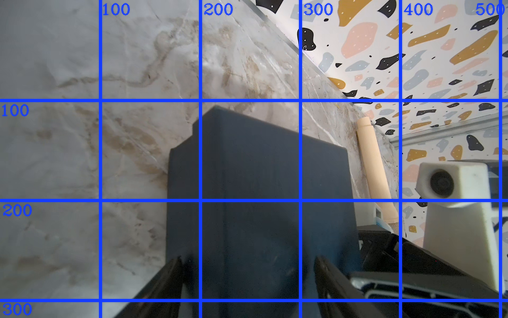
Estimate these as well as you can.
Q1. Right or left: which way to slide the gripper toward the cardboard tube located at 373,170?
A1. right

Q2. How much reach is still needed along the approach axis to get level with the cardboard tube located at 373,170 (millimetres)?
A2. 261 millimetres

